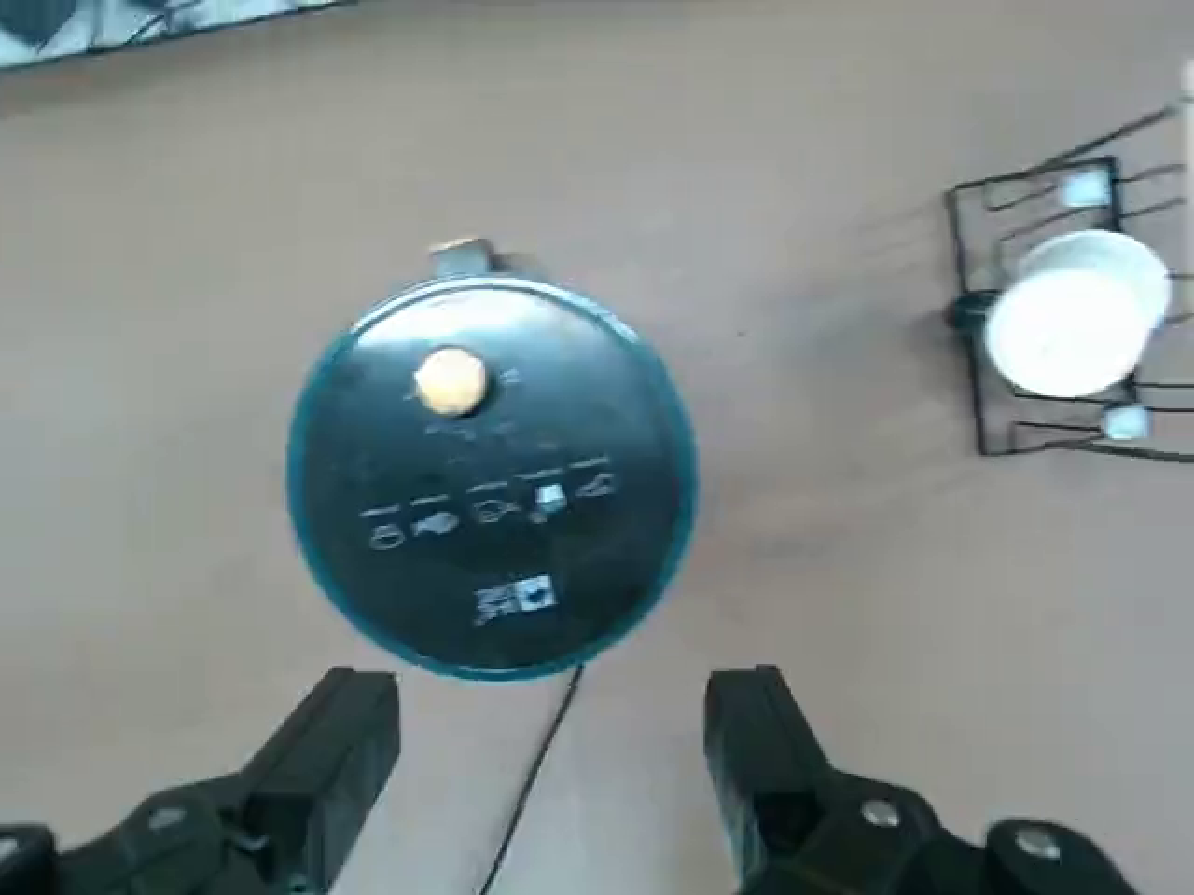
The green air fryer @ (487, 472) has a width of 20.9 cm.
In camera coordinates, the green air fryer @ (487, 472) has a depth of 36.2 cm.
